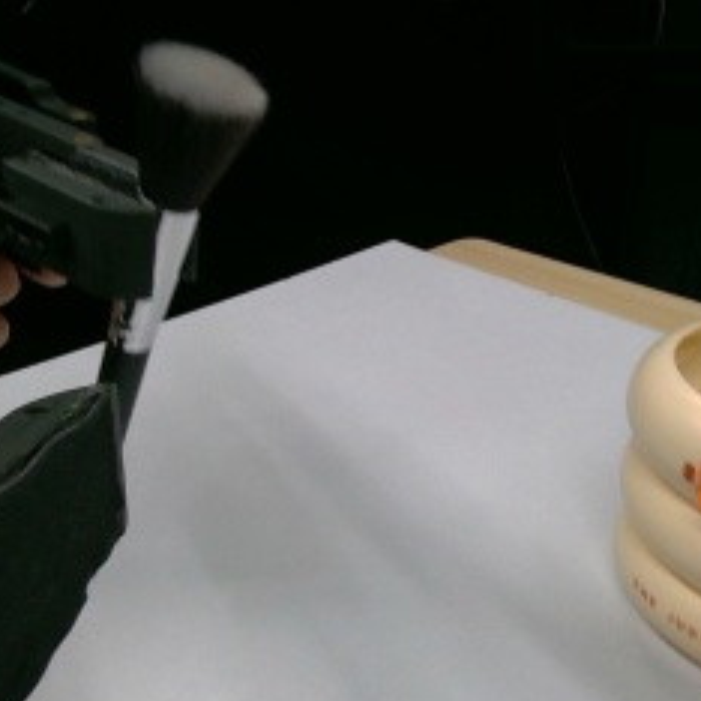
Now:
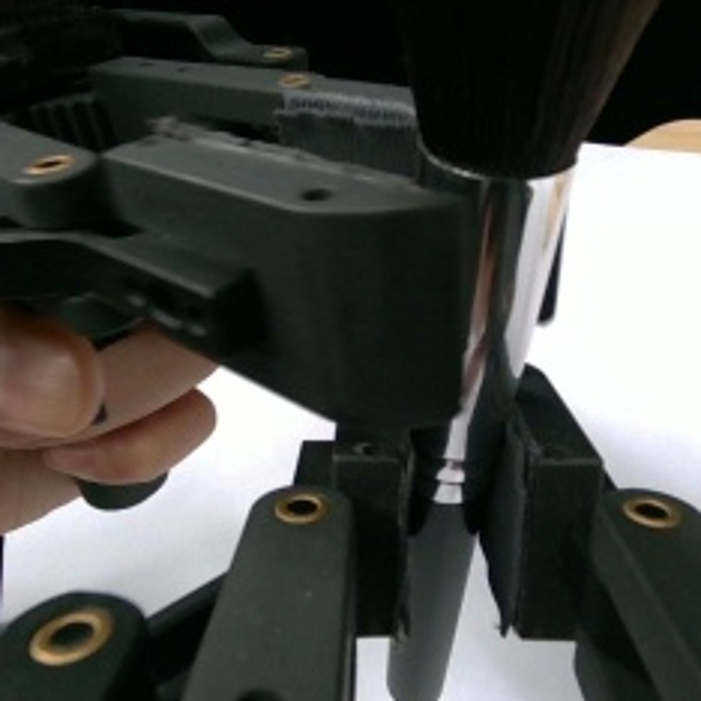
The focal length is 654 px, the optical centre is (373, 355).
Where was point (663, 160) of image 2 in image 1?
[448, 266]
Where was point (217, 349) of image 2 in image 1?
moved
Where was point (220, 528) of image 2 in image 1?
hidden
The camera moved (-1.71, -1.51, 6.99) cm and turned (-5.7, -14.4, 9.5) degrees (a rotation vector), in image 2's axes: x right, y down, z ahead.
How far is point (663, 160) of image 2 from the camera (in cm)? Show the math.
Match in image 1: (448, 266)
Lens distortion: small
Corrected for the turn = (448, 266) rotated by (5.7, 14.4, -9.5) degrees = (603, 164)
Parallax in x = 603 − 663 = -60 px
Pixels from centre = 603 − 373 = 230 px
Depth = (focal length × move right − pixels from centre × move ahead) ÷ parallax = (654 × (-1.71) − 230 × 6.99) ÷ (-60) = (-1118.34 − 1607.7) ÷ (-60) = -2726.04 ÷ (-60) = 45.4 cm
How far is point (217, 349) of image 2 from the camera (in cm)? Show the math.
Match in image 1: it moved, so can't triangulate
Estimated depth ≈ 5.3 cm
